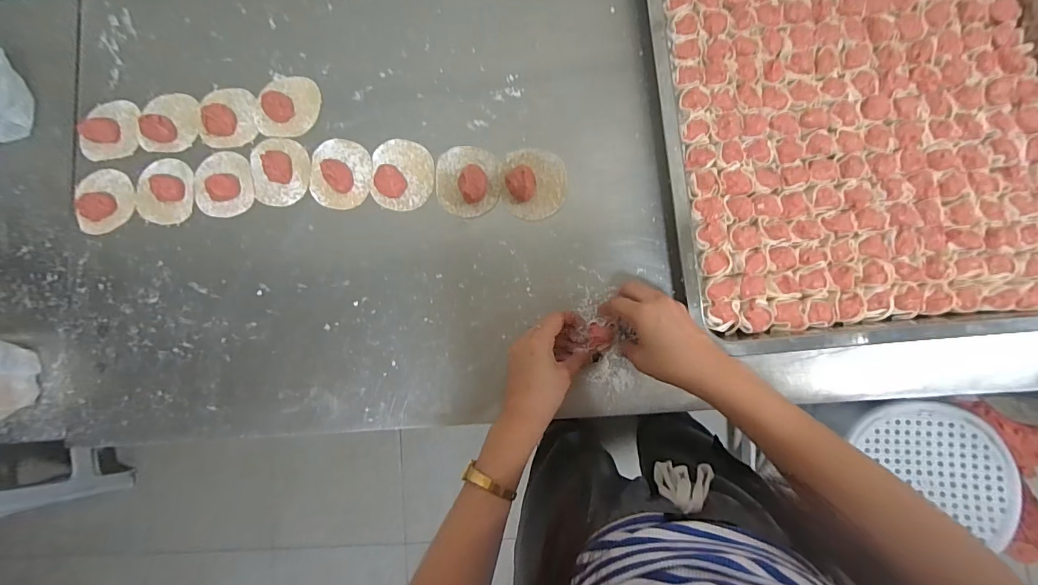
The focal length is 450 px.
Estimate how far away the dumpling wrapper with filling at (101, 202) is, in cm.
56.7
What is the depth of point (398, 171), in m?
0.527
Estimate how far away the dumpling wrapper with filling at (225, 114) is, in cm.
56.5
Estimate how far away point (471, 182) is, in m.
0.510
